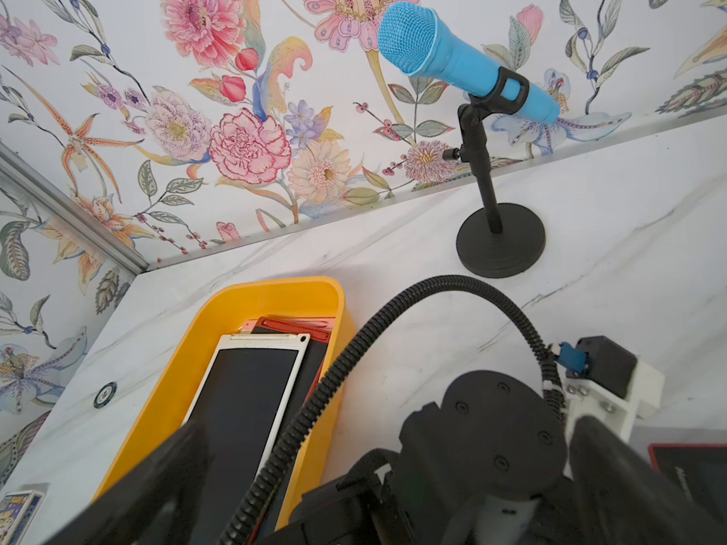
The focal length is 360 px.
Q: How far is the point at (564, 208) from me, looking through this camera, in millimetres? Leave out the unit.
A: 461
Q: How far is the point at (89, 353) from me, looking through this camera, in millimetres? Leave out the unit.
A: 742
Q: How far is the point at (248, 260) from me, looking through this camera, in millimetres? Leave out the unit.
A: 711
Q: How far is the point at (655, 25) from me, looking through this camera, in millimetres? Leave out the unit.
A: 405
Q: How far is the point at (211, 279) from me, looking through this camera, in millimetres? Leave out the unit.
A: 721
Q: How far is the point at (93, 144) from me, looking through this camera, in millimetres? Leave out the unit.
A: 658
